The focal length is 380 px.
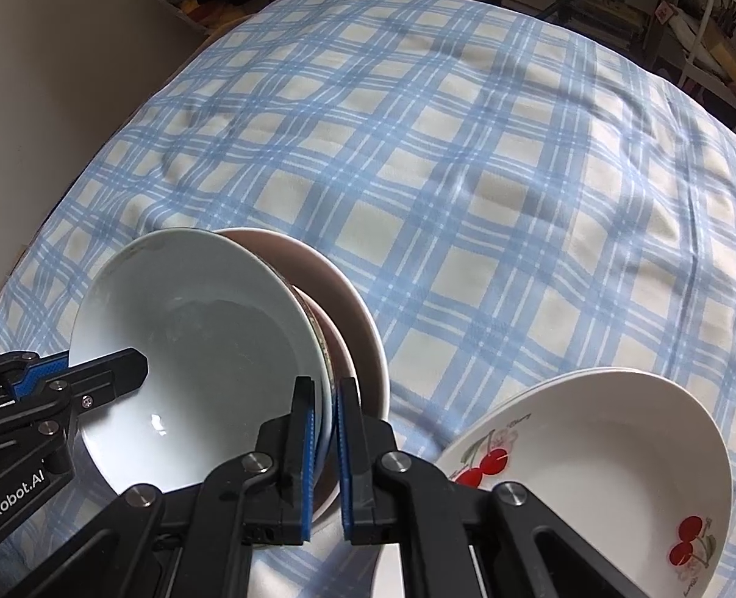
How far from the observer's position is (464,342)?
0.179 meters

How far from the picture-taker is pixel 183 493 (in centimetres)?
6.7

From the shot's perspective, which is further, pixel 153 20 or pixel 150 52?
pixel 150 52

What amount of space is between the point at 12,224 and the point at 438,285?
3.775ft

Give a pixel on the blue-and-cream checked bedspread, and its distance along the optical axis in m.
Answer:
(475, 162), 0.212 m

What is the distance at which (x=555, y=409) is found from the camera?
0.145 metres

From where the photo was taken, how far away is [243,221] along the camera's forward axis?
21.6cm

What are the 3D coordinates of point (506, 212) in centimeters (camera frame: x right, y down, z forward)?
(7.8, -4.7, 19.6)

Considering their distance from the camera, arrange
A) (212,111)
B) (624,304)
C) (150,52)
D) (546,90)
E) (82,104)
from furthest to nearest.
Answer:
1. (150,52)
2. (82,104)
3. (212,111)
4. (546,90)
5. (624,304)

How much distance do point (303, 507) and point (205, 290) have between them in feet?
0.319

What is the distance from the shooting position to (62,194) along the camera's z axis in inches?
31.63

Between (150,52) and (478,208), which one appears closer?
(478,208)

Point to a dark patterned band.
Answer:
(324,332)

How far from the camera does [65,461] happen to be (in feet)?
0.250

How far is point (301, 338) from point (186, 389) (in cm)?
6.8

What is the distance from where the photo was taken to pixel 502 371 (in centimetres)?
17.4

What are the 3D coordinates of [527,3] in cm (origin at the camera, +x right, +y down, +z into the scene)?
(42.1, -70.9, 65.0)

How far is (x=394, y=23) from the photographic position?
0.959 feet

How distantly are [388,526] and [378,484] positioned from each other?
0.012 metres
